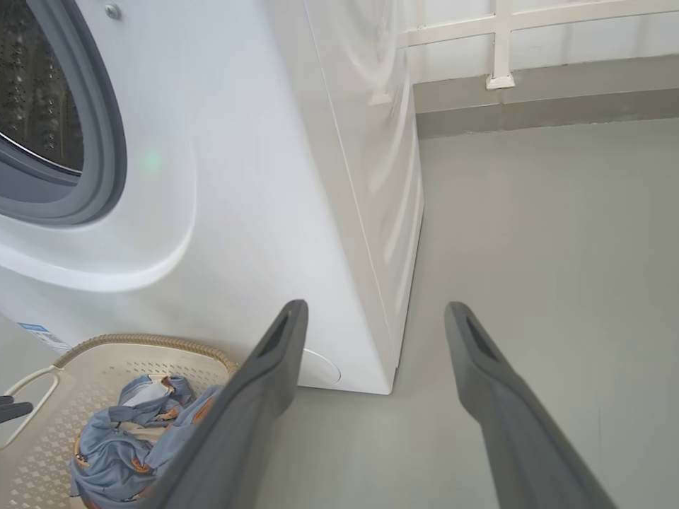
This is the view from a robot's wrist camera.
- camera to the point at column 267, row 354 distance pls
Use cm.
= 8
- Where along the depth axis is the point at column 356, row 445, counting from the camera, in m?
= 0.40
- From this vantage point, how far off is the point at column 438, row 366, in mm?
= 443
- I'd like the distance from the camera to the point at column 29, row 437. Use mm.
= 408
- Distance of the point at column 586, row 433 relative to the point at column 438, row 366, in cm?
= 17
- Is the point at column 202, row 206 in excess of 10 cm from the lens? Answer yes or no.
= yes
